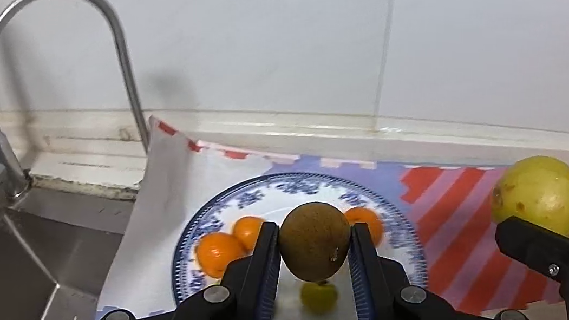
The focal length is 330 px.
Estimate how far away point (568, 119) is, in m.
0.355
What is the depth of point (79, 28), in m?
0.299
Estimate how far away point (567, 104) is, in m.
0.342
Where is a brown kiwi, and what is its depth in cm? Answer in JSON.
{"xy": [314, 241], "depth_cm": 10.5}
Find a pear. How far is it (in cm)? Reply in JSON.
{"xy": [537, 195], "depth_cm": 12.5}
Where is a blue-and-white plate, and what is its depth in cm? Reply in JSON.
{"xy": [404, 235], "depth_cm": 29.7}
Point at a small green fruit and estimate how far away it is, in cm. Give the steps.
Location: (318, 296)
Edges: (300, 299), (338, 297)
Size in the image = √((338 − 300)² + (299 − 297)²) = 38 px
Actual size ≈ 3.0 cm
Distance = focal length × actual size ÷ size in the image = 330 × 3.0 ÷ 38 = 26.1 cm
